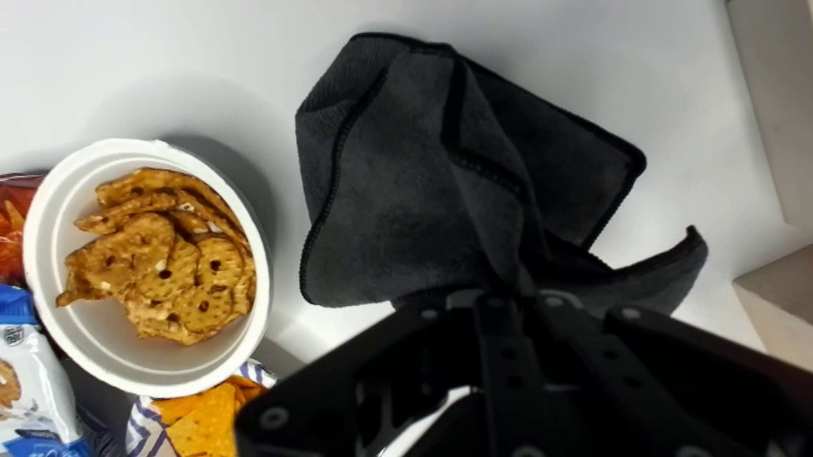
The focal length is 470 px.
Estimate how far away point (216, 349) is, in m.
0.296
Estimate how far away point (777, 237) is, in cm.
27.5
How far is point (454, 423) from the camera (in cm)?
8.7
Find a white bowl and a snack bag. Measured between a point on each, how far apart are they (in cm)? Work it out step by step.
White bowl: pixel (150, 367), depth ≈ 29.6 cm
Snack bag: pixel (40, 432), depth ≈ 32.2 cm
Difference across the image ≈ 10.5 cm
Depth difference = 32.2 - 29.6 = 2.6 cm
Total distance = √(difference across the image² + depth difference²) = √(10.5² + 2.6²) = 10.8 cm
